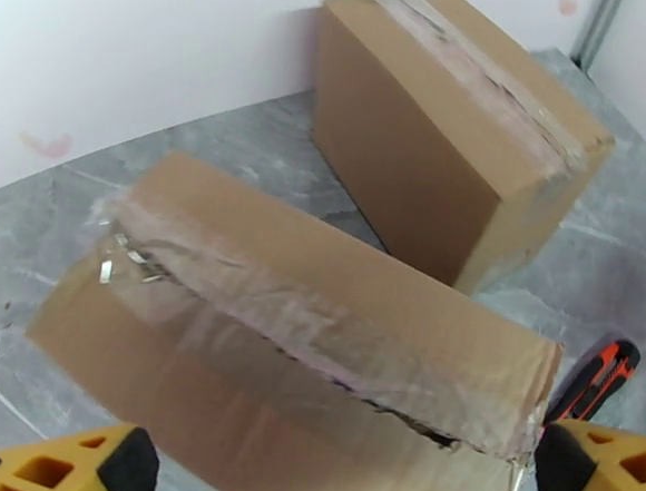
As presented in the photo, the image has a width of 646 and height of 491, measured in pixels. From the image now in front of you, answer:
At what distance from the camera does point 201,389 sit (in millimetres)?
184

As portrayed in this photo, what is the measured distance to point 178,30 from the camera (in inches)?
15.59

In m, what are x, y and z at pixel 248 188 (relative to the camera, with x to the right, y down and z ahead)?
(-0.038, -0.029, 0.241)

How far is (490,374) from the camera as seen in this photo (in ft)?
0.635

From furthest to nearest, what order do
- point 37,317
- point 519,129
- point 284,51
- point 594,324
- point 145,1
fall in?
point 284,51
point 594,324
point 145,1
point 519,129
point 37,317

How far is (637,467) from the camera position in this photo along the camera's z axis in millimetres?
69

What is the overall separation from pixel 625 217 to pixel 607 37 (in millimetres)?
352

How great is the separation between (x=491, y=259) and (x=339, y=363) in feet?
0.620

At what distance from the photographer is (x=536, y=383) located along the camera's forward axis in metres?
0.191

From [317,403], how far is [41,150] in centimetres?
42.1

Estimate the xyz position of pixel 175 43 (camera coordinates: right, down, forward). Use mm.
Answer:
(-146, -192, 407)

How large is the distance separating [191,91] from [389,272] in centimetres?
34.2

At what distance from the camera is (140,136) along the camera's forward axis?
1.566 feet

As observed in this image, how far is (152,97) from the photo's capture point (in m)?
0.445

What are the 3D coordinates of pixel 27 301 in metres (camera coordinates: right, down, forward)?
(-0.276, 0.055, 0.367)

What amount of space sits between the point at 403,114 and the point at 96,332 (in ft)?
0.765

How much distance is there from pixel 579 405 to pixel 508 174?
0.724ft

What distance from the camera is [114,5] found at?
343 mm

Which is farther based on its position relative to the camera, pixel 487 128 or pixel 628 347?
pixel 628 347

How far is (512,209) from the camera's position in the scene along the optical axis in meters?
0.270

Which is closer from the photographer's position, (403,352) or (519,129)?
(403,352)

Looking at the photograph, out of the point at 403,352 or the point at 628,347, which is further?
the point at 628,347

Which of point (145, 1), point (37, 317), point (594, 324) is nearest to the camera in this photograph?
point (37, 317)
